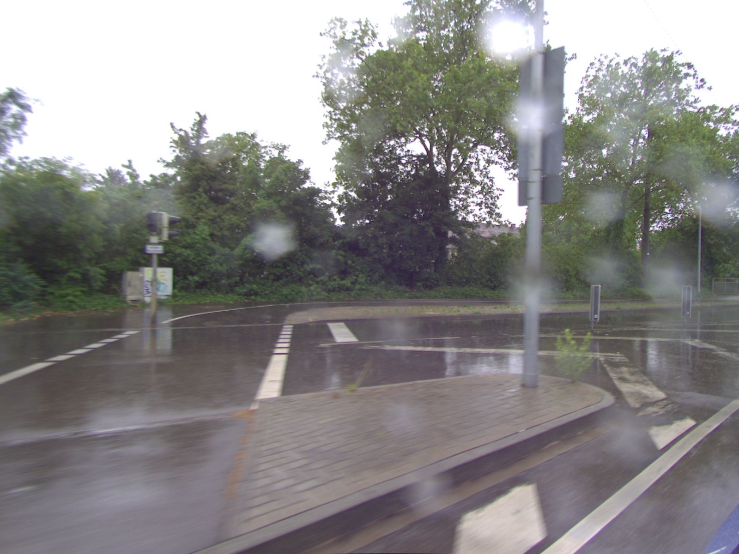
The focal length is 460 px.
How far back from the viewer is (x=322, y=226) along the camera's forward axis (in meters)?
23.5

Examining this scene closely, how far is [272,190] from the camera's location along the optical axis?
21.7 m

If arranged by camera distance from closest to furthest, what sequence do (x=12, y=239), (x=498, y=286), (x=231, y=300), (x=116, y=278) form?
(x=12, y=239) < (x=116, y=278) < (x=231, y=300) < (x=498, y=286)

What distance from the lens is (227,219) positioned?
68.3 feet

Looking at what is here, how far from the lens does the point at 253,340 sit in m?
21.4

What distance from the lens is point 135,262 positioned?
20.2 m

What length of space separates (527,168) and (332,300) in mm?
16589

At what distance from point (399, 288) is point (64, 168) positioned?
1422cm

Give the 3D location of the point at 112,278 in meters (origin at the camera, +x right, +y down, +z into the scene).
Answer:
(-9.74, 0.04, 17.90)

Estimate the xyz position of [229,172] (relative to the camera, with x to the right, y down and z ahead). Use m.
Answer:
(-6.84, -4.91, 22.74)

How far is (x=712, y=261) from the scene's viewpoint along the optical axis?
34.3 metres

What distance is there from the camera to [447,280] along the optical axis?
25162 millimetres

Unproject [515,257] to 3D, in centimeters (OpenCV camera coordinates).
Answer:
(828, -105, 2557)

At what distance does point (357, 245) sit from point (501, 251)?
795 centimetres

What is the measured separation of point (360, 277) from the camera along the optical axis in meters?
22.0

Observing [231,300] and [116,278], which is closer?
[116,278]

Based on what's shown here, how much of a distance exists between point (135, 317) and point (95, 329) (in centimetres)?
148

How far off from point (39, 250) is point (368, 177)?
1340cm

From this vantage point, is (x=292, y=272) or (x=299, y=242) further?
(x=299, y=242)

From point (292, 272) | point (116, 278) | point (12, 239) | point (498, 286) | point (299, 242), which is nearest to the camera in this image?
point (12, 239)

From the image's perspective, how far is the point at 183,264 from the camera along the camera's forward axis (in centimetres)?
1915

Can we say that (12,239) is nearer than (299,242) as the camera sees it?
Yes

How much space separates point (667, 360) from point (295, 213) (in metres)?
17.7
